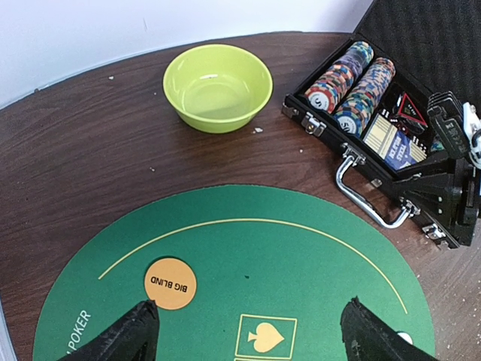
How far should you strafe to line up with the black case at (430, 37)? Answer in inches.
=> 11 in to the right
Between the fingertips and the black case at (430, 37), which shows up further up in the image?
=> the black case at (430, 37)
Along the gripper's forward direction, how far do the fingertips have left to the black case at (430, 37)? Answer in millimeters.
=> approx. 276 mm
